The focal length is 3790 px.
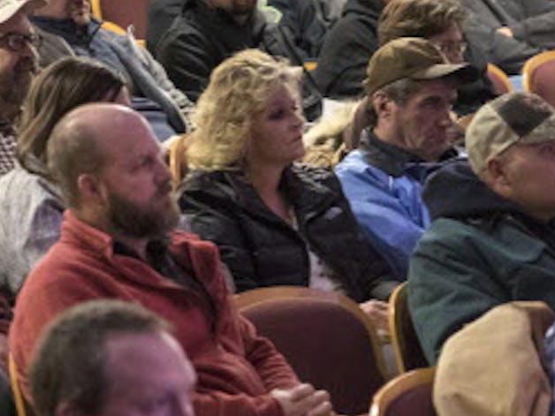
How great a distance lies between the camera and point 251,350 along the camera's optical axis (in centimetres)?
626

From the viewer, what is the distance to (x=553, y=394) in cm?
562

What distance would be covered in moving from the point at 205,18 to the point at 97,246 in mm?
4278

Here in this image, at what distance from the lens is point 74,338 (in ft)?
13.7

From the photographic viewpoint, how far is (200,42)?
10.0 metres

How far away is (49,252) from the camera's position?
6.12 m

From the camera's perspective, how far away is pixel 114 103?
6.69 metres

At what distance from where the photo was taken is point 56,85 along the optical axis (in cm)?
681

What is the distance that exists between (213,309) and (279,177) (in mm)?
1362

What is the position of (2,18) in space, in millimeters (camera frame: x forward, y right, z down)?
(7757, -561, -386)

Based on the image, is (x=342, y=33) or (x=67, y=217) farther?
(x=342, y=33)

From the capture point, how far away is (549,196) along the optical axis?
665cm

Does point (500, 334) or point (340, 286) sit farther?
point (340, 286)

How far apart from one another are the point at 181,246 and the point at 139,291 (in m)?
0.28

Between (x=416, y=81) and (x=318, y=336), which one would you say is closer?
(x=318, y=336)

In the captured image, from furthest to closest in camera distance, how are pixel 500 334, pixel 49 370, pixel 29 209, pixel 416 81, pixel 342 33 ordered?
1. pixel 342 33
2. pixel 416 81
3. pixel 29 209
4. pixel 500 334
5. pixel 49 370

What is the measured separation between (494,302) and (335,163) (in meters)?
2.06

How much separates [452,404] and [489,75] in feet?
15.8

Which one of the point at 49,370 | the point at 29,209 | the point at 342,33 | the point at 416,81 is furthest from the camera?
the point at 342,33

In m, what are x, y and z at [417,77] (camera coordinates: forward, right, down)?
(7.97, 0.29, -0.27)

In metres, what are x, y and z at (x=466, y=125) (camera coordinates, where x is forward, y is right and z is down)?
(9.08, 0.45, -0.20)

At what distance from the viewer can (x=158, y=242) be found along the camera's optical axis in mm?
6048

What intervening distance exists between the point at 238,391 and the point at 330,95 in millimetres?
4415
